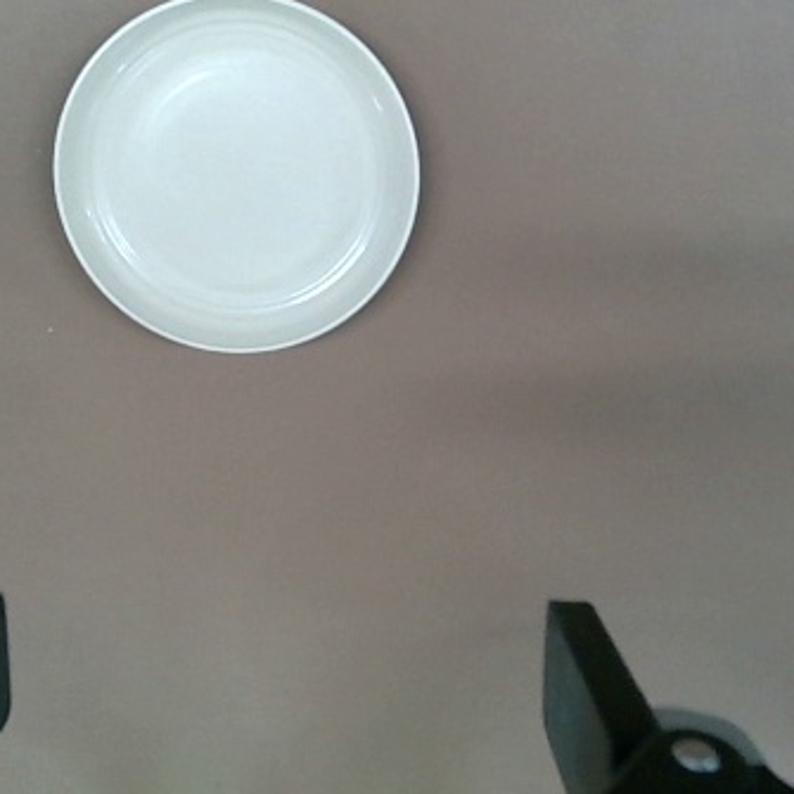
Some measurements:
forward gap from fingertips along the gripper's pointing direction to the beige plate at column 238, row 174 (centimeters): 36.6
TCP centering move for the beige plate at column 238, row 174 (centimeters; count left and down as positive): [4.6, -8.2]
